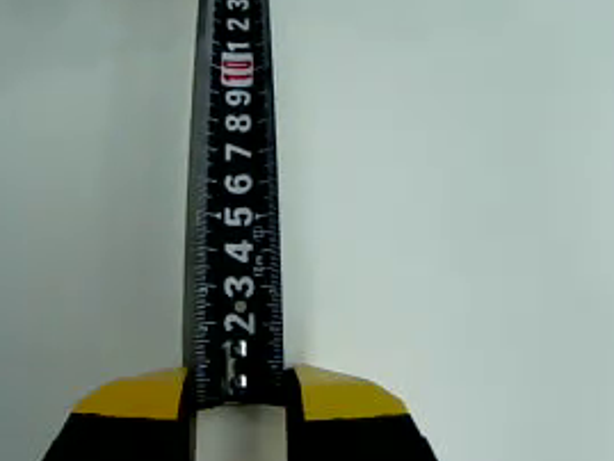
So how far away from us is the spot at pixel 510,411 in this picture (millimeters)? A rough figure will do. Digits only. 147
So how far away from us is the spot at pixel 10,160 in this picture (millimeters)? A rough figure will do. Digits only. 143
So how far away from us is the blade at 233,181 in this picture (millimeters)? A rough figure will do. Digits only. 133
